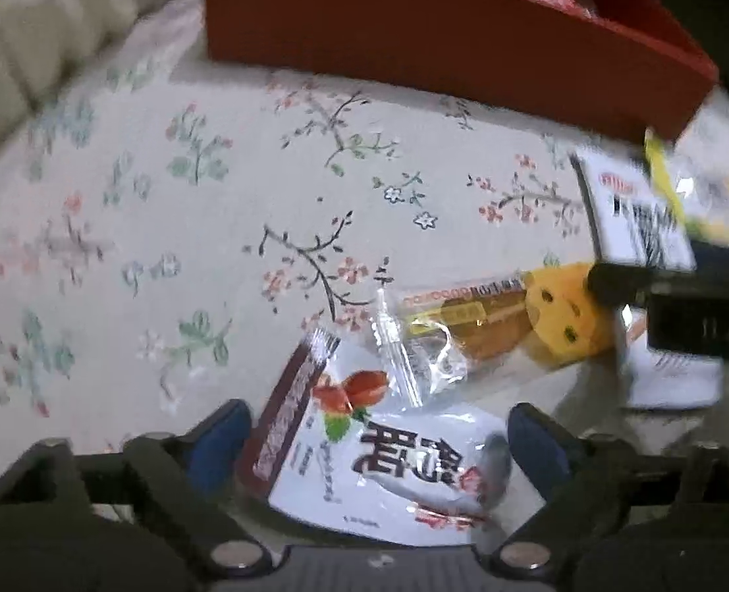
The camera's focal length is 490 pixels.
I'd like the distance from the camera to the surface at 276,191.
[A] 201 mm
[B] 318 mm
[A] 201 mm

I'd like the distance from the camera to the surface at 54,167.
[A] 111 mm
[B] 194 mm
[B] 194 mm

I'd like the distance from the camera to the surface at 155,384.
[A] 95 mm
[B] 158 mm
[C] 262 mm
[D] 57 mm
[B] 158 mm

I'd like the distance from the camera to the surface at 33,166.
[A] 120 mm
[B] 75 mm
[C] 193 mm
[C] 193 mm

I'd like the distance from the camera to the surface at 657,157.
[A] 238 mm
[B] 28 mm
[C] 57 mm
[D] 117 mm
[A] 238 mm

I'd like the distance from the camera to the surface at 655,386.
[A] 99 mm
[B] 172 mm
[B] 172 mm

